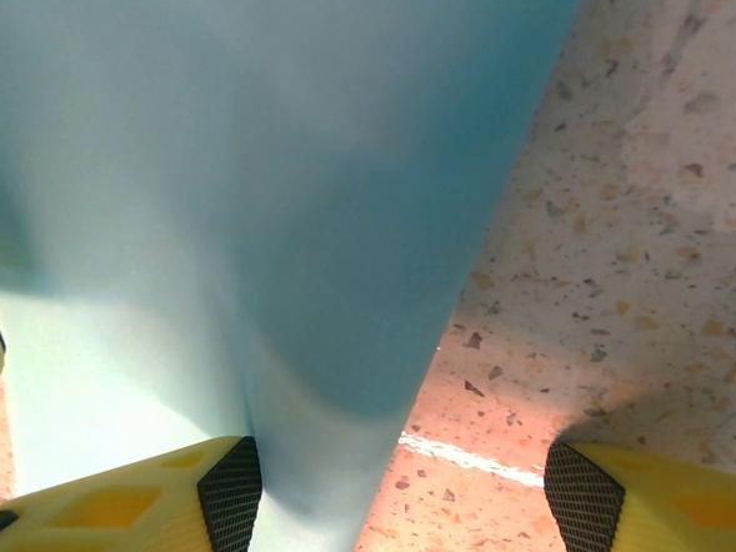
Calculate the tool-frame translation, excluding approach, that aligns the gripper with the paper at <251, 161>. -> Move the gripper 2.4 cm left and 5.5 cm up.
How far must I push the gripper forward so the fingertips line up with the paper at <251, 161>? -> 0.6 cm ahead.
